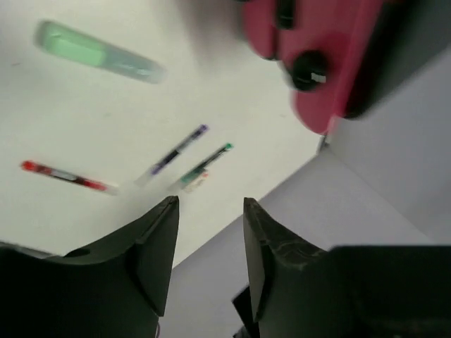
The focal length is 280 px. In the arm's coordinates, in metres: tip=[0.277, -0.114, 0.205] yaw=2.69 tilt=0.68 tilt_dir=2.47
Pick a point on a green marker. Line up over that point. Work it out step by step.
Green marker: pixel (71, 45)
Where the gripper would land: (78, 44)
Offset right in the picture ≈ -0.005 m
Offset up in the picture ≈ 0.001 m
Picture right, in the arm's axes = (cos(yaw), sin(yaw)) = (cos(2.69), sin(2.69)) = (-0.900, 0.436)
Picture up, in the arm's axes = (-sin(yaw), cos(yaw)) = (-0.436, -0.900)
Move = offset right × picture right + offset up × picture up = -0.005 × (-0.900, 0.436) + 0.001 × (-0.436, -0.900) = (0.004, -0.003) m
Goal = tip + move = (0.277, -0.114) + (0.004, -0.003) = (0.281, -0.117) m
Distance to move = √(0.004² + (-0.003)²) = 0.005 m
Already lined up (within 0.02 m)? 0.005 < 0.02, so yes
